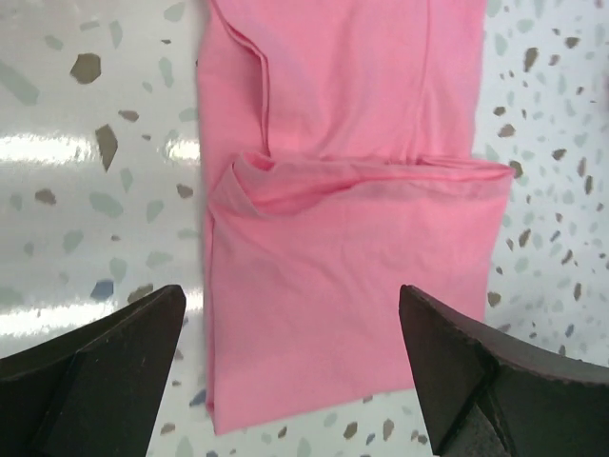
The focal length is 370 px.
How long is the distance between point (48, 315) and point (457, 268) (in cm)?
31.5

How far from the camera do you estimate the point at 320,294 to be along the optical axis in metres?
0.291

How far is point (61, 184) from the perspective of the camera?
0.218 m

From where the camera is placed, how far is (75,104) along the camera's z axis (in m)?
0.215

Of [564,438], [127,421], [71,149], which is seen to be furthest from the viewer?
[71,149]

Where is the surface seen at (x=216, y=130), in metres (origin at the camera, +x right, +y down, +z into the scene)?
(-0.062, -0.067, 0.246)

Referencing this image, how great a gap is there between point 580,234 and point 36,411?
18.96 inches

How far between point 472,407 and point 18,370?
0.094 metres

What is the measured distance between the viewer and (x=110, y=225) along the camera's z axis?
23.1cm

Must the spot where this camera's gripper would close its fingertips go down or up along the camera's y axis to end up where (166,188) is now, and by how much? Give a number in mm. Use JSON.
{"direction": "up", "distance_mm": 52}

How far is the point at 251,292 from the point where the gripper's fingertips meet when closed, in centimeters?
12.8

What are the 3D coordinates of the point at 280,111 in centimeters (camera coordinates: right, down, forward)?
(-2.1, -8.2, 25.4)

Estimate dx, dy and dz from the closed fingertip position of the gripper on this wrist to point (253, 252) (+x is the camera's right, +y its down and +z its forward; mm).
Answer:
(-33, -9, 118)

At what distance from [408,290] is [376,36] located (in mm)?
219

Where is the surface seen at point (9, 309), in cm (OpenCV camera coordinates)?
(-17.8, 4.6, 21.7)

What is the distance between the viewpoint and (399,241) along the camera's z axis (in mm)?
312

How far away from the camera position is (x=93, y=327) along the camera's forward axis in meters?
0.098

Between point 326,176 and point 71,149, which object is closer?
point 71,149

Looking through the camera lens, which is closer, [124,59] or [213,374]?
[124,59]

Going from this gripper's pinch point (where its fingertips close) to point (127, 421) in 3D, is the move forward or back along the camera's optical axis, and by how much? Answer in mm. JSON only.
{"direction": "back", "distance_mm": 48}

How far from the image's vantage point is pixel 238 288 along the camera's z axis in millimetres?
266

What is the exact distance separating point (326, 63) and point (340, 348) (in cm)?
22.1

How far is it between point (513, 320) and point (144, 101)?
0.387m

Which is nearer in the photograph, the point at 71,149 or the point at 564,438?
the point at 564,438

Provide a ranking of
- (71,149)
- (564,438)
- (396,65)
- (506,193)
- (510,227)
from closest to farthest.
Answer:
(564,438)
(71,149)
(396,65)
(506,193)
(510,227)

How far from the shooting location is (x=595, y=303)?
1.402 feet

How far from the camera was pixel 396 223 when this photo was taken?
1.013 feet
